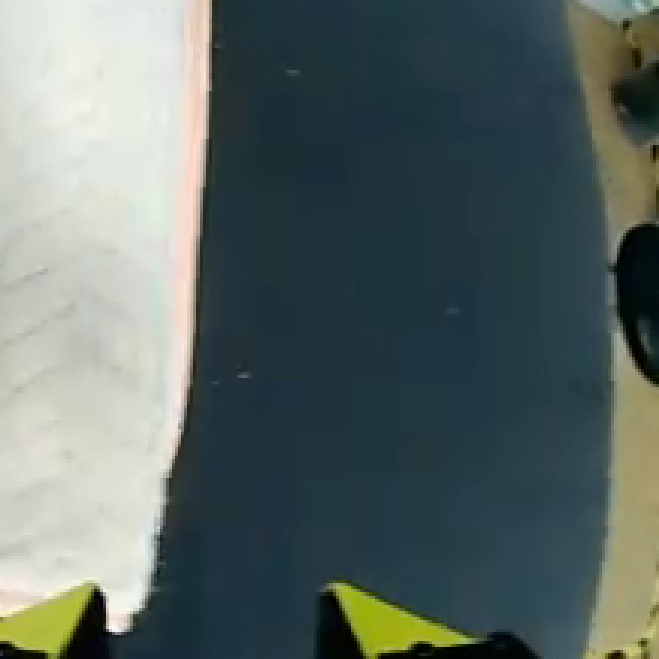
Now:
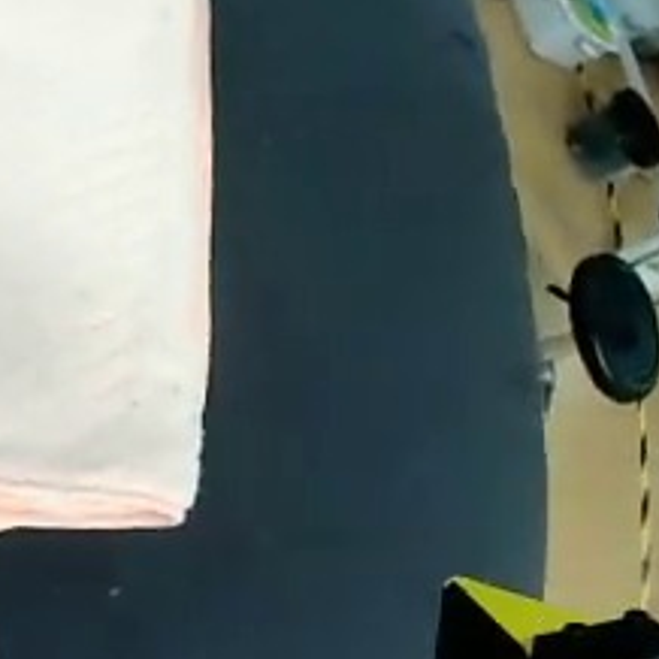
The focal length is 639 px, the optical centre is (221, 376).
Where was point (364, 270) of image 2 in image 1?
[409, 245]
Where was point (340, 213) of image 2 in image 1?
[380, 166]
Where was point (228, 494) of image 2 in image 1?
[209, 554]
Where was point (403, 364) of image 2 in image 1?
[454, 373]
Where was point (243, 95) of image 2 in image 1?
[254, 6]
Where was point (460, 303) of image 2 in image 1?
[528, 292]
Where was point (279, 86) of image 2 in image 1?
out of view
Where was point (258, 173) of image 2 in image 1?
[271, 109]
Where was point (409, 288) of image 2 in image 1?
[466, 271]
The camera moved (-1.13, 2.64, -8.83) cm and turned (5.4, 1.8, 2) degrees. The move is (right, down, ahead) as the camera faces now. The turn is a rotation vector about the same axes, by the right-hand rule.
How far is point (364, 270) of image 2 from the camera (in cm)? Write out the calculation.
In image 1: (409, 245)
Lens distortion: too large to triangulate
Depth by eye ~ 35.1 cm
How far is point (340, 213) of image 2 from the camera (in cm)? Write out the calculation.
In image 1: (380, 166)
Lens distortion: too large to triangulate
Depth by eye ~ 35.3 cm
